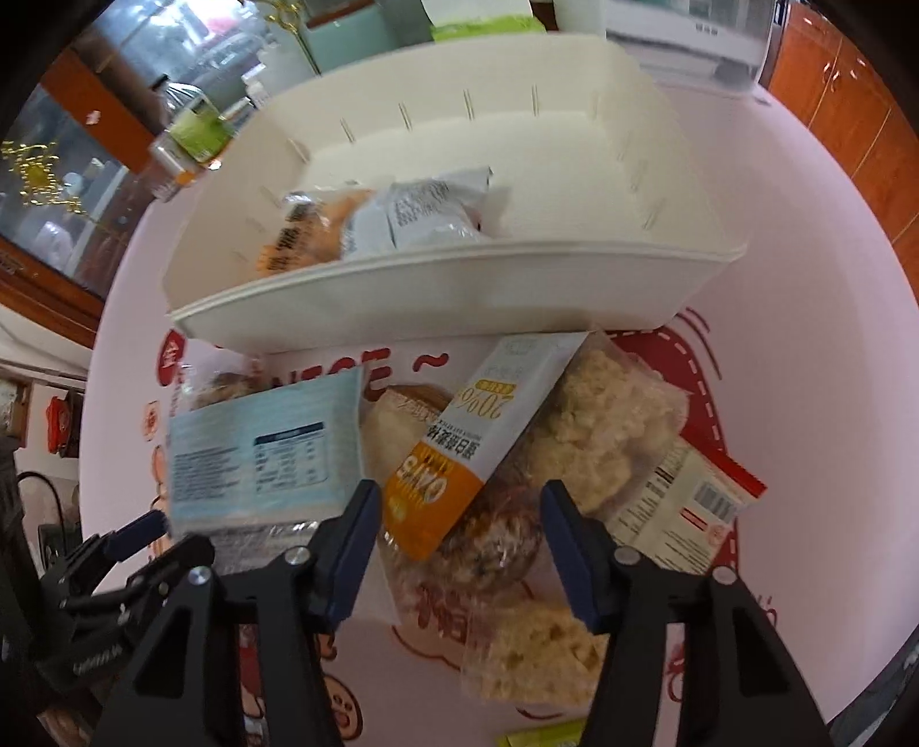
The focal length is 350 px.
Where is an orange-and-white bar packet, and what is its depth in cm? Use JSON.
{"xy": [460, 449], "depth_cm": 13.9}
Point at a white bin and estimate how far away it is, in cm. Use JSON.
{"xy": [460, 288], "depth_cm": 13.5}
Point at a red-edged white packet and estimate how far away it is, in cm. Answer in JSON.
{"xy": [690, 506], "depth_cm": 13.5}
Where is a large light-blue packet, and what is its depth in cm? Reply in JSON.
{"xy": [259, 454], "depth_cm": 15.5}
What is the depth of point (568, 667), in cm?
11.8
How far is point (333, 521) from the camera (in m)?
0.088
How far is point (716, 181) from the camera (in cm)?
10.1
